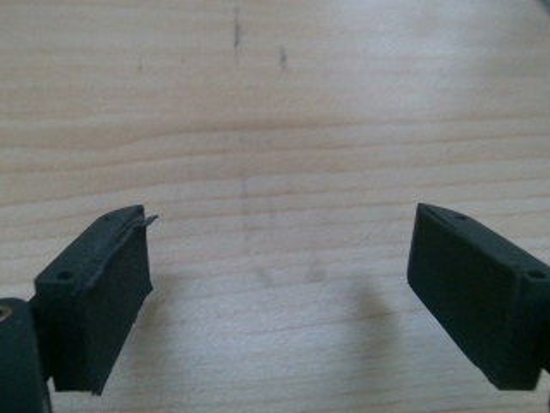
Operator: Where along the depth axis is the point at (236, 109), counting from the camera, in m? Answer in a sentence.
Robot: The point at (236, 109) is at a depth of 0.153 m.
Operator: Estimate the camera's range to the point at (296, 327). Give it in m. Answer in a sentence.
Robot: The camera depth at the point at (296, 327) is 0.116 m.
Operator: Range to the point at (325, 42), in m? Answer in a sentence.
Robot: Relative to the camera, the point at (325, 42) sits at a depth of 0.176 m.
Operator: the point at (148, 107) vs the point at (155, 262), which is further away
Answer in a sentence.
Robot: In this photo, of the point at (148, 107) and the point at (155, 262), the more distant one is the point at (148, 107).
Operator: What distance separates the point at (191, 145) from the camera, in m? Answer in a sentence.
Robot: Seen from the camera, the point at (191, 145) lies at a depth of 0.143 m.
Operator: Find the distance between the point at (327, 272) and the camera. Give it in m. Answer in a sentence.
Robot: In this image, the depth of the point at (327, 272) is roughly 0.126 m.
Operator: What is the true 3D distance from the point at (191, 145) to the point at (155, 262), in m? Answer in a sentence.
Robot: The distance separating the point at (191, 145) and the point at (155, 262) is roughly 0.048 m.
